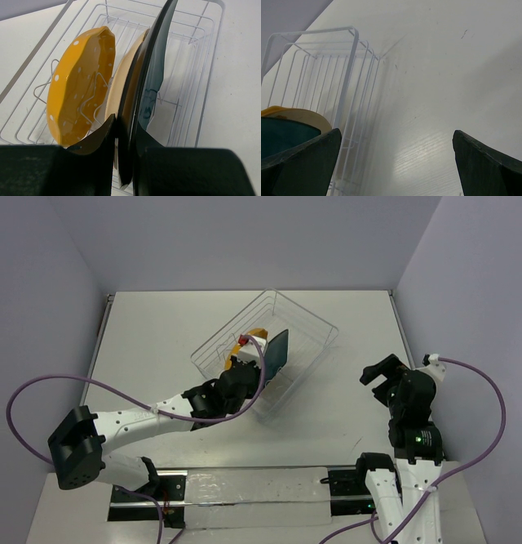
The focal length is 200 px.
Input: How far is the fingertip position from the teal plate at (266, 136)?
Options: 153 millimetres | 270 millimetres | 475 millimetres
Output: 270 millimetres
